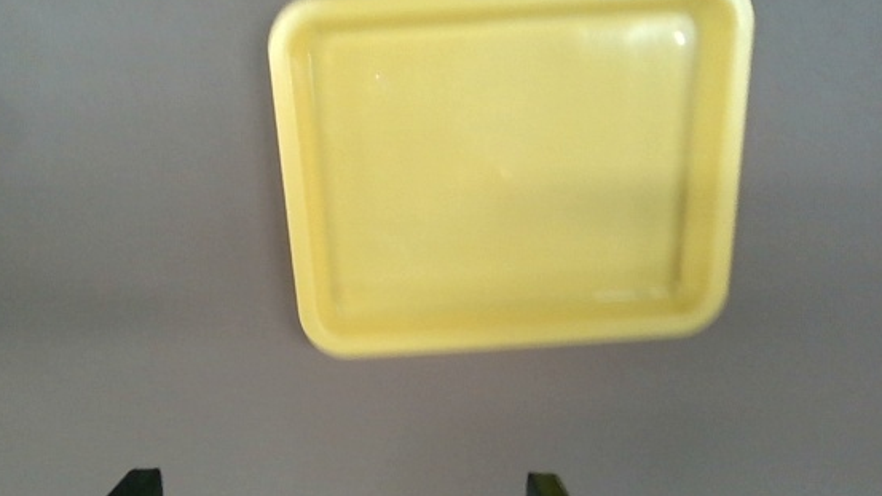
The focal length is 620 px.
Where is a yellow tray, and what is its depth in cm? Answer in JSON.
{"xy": [509, 155], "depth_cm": 47.0}
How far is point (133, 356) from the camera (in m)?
0.514
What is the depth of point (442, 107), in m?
0.459
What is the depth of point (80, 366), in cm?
51.7
